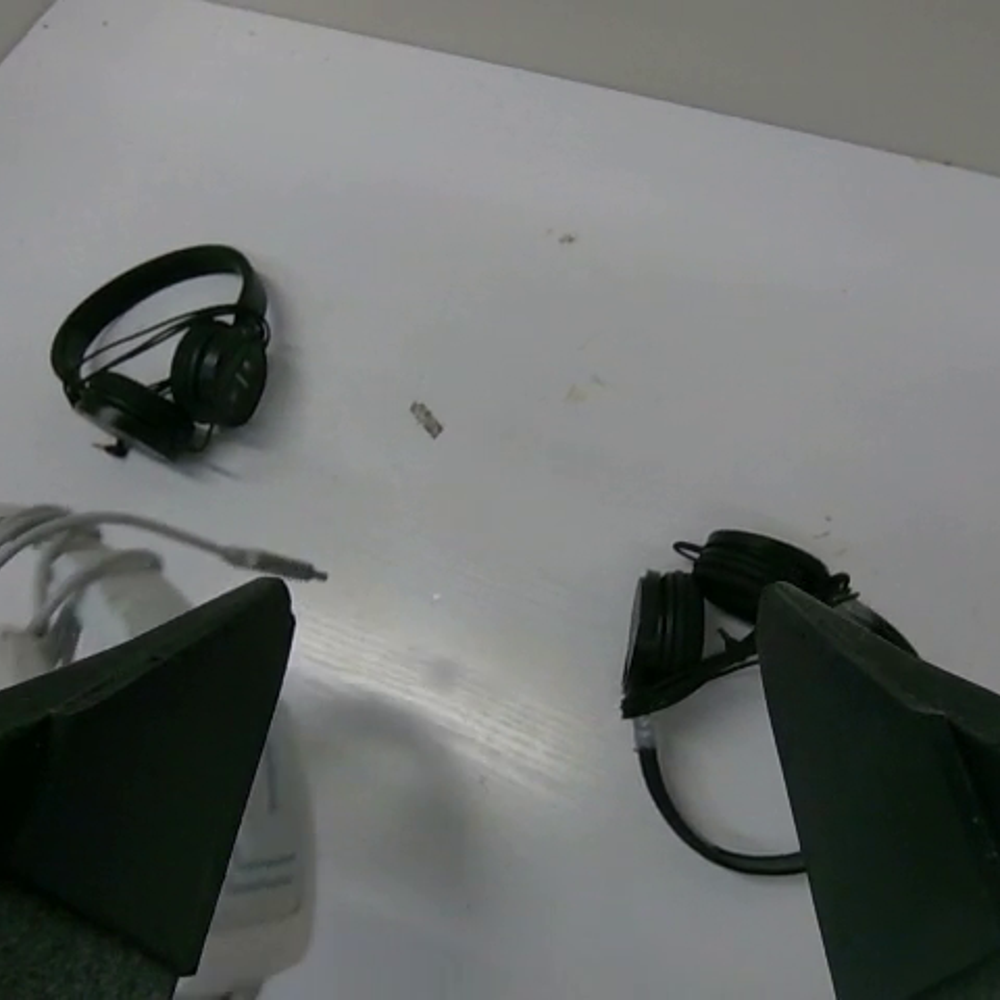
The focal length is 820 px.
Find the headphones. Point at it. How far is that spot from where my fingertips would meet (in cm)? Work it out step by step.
Where the fingertips would meet: at (519, 599), depth ≈ 14.9 cm
Headphones: at (211, 390), depth ≈ 50.3 cm
Forward = object depth - fingertip depth = 50.3 - 14.9 = 35.4 cm
Right of the fingertips ≈ -20.4 cm
Down from the fingertips ≈ -8.3 cm
Straight-line distance = √(forward² + right² + down²) = √(35.4² + (-20.4)² + (-8.3)²) = 41.7 cm
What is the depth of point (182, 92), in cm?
68.9
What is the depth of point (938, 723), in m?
0.082
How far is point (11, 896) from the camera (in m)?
0.074
